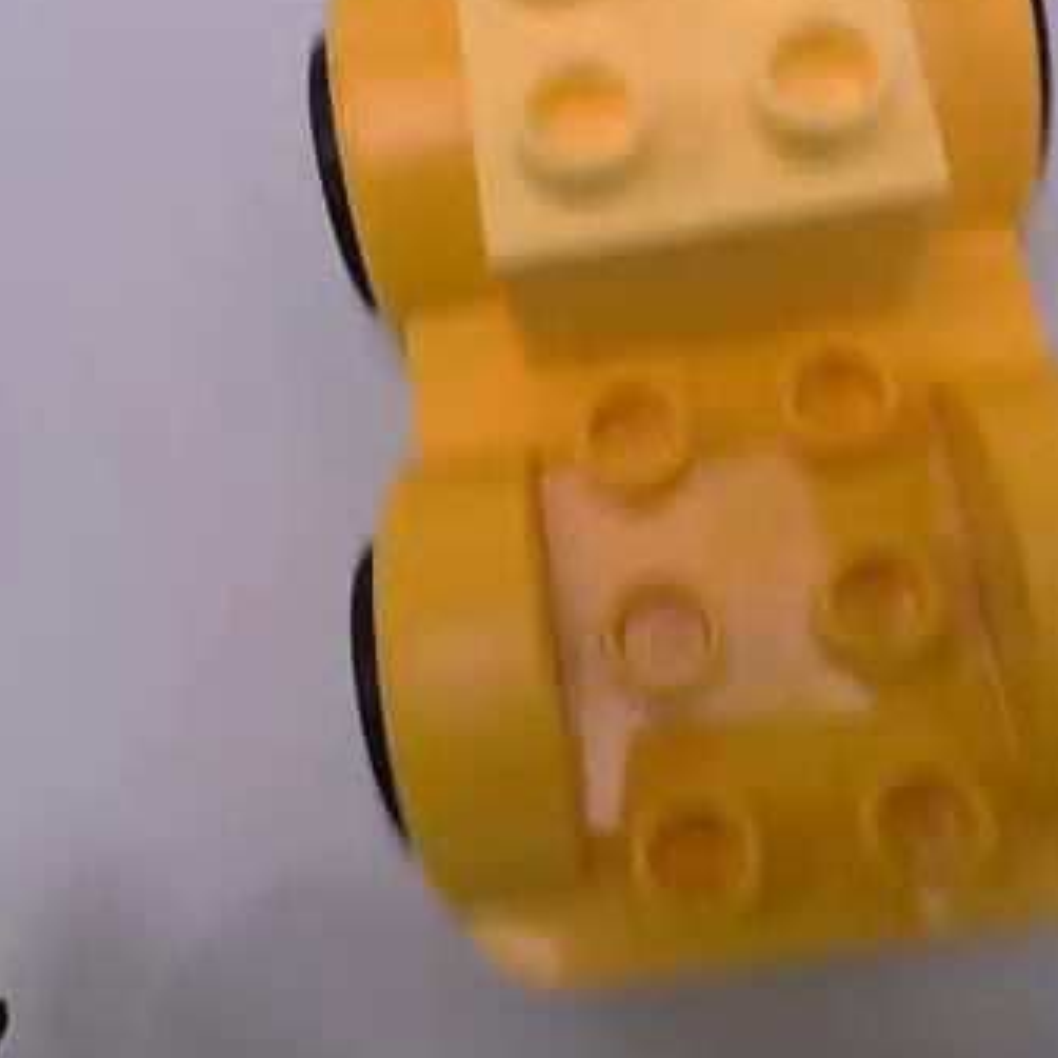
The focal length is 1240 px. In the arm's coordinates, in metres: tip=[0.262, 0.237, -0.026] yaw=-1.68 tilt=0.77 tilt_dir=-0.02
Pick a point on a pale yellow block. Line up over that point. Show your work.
Pale yellow block: pixel (702, 74)
Where the gripper would land: (587, 951)
Gap right in the image ≈ 0.011 m
Gap up in the image ≈ 0.059 m
Image right, in the arm's axes = (cos(yaw), sin(yaw)) = (cos(-1.68), sin(-1.68)) = (-0.109, -0.994)
Image up, in the arm's axes = (-sin(yaw), cos(yaw)) = (0.994, -0.109)
Move = gap right × image right + gap up × image up = 0.011 × (-0.109, -0.994) + 0.059 × (0.994, -0.109) = (0.057, -0.017) m
Goal = tip + move = (0.262, 0.237) + (0.057, -0.017) = (0.319, 0.220) m
Length of the move = √(0.057² + (-0.017)²) = 0.059 m
Already lined up (within 0.02 m)? 0.059 ≥ 0.02, so no
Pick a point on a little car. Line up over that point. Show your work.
Little car: pixel (724, 405)
Where the gripper would land: (587, 951)
Gap right in the image ≈ 0.012 m
Gap up in the image ≈ 0.041 m
Image right, in the arm's axes = (cos(yaw), sin(yaw)) = (cos(-1.68), sin(-1.68)) = (-0.109, -0.994)
Image up, in the arm's axes = (-sin(yaw), cos(yaw)) = (0.994, -0.109)
Move = gap right × image right + gap up × image up = 0.012 × (-0.109, -0.994) + 0.041 × (0.994, -0.109) = (0.039, -0.016) m
Goal = tip + move = (0.262, 0.237) + (0.039, -0.016) = (0.301, 0.221) m
Length of the move = √(0.039² + (-0.016)²) = 0.042 m
Already lined up (within 0.02 m)? 0.042 ≥ 0.02, so no
